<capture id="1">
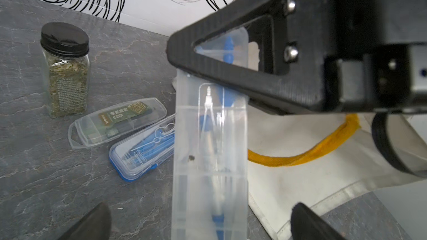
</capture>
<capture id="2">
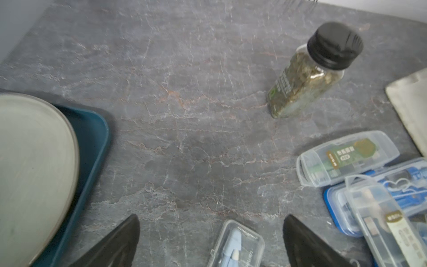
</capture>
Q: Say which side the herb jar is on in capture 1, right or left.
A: Left
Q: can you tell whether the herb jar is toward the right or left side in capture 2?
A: Right
